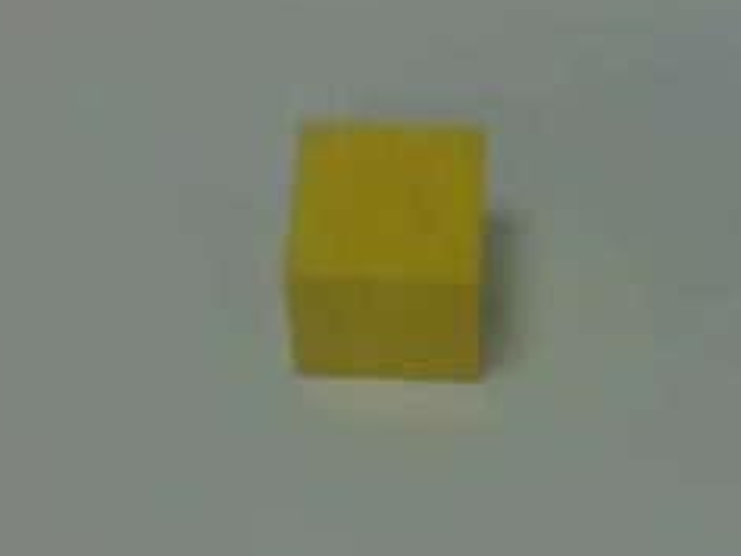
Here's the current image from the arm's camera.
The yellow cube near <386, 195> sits 39 centimetres from the camera.
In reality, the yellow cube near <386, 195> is 4 centimetres wide.
